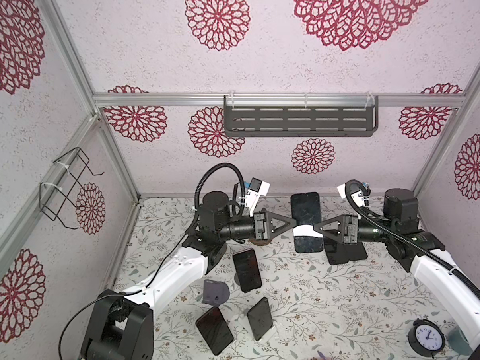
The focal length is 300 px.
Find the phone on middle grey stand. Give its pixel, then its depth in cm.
(247, 268), 90.5 cm
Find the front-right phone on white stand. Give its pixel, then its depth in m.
(259, 318), 0.932 m
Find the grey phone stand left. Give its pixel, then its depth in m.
(215, 293), 0.906 m
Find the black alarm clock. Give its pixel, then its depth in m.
(425, 338), 0.838 m
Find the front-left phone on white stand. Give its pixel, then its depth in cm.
(218, 335), 98.1 cm
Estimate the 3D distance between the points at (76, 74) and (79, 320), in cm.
76.4
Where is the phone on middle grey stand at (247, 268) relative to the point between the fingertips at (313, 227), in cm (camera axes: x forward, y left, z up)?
18.6, 17.1, -12.9
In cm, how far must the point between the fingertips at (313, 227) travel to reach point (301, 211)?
4.8
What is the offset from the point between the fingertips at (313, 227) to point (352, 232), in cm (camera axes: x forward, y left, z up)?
-7.4, -7.1, -0.9
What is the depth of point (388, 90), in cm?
94.9
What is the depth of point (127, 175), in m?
1.183
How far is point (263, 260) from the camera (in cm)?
104.4
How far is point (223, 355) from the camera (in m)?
0.834
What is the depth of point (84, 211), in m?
0.939
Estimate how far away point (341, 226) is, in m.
0.685
